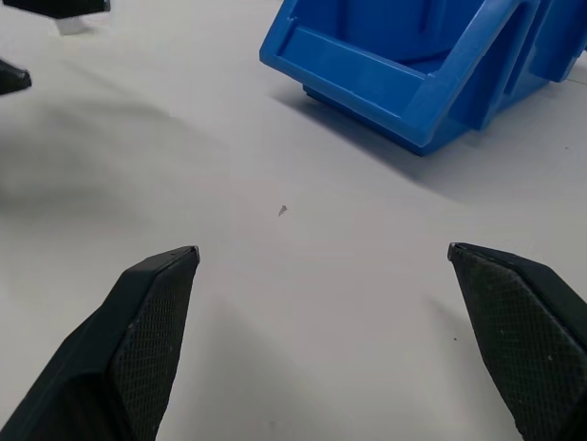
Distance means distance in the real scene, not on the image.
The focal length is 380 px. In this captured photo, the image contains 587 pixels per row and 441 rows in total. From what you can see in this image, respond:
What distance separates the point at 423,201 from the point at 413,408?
98 mm

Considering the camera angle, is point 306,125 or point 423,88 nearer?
point 423,88

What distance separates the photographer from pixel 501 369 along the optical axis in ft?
0.258

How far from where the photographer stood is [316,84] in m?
0.200

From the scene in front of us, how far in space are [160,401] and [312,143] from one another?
0.532 feet

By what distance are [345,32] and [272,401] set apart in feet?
0.689

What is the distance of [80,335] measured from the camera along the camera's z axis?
6.1cm

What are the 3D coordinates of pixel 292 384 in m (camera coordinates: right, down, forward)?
(0.000, 0.049, 0.112)

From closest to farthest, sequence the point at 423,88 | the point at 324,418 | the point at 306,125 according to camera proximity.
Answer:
the point at 324,418
the point at 423,88
the point at 306,125

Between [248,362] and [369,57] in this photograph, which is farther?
[369,57]

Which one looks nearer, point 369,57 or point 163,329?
point 163,329

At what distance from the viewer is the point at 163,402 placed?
0.075 meters

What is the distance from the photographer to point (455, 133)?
0.656 feet

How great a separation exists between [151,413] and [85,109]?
0.736ft

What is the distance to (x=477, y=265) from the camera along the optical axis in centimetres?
9.0

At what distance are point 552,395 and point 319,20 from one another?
0.210 metres

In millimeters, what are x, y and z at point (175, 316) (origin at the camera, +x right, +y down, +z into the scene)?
(-27, 22, 84)

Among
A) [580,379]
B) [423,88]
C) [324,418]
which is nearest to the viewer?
[580,379]

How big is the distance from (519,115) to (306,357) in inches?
7.85

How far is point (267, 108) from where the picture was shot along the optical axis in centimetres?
23.8

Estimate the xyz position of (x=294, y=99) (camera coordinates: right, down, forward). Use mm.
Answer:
(1, -79, 246)

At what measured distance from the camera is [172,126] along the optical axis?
22.2cm

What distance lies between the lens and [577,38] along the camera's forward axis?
21.7 centimetres
